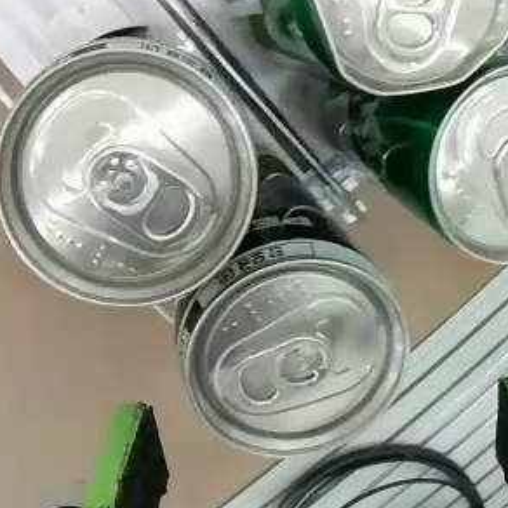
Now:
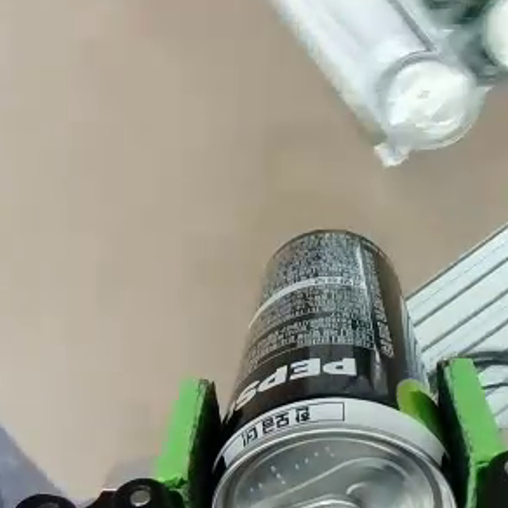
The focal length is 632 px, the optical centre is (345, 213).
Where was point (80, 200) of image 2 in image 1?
out of view
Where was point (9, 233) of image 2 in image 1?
out of view
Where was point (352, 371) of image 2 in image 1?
moved
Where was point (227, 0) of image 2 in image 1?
out of view
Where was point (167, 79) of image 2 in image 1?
out of view
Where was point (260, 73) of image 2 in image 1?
out of view
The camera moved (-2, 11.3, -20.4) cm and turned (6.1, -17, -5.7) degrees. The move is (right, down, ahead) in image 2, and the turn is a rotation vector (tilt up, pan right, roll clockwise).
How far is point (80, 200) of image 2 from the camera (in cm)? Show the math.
Match in image 1: out of view, so can't triangulate
Estimated depth ≈ 50.9 cm
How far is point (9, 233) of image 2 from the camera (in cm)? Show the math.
Match in image 1: out of view, so can't triangulate
Estimated depth ≈ 51.7 cm
